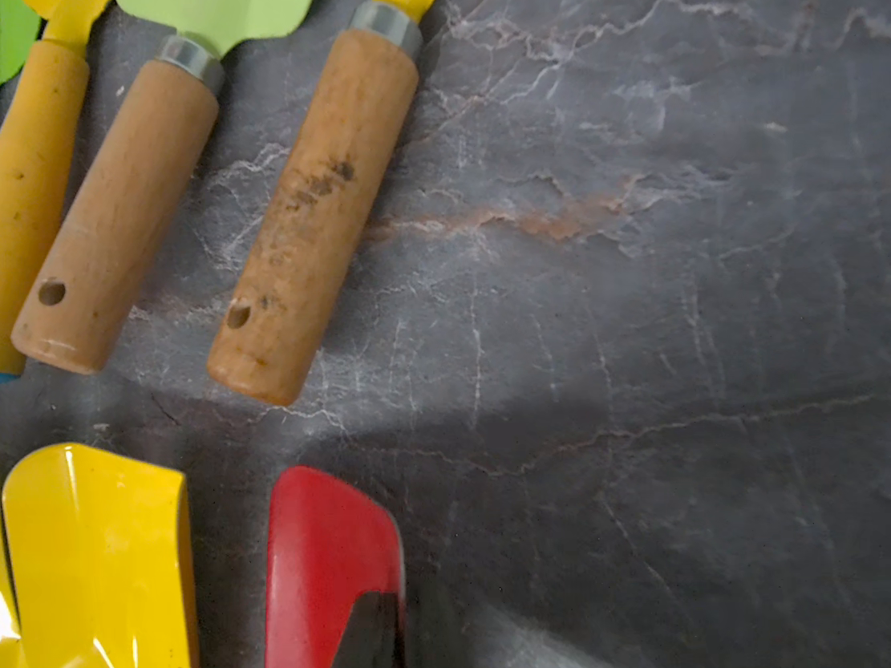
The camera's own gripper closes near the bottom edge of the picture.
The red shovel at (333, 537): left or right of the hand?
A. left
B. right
A
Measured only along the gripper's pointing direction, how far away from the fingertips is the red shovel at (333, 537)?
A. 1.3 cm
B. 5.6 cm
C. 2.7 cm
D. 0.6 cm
C
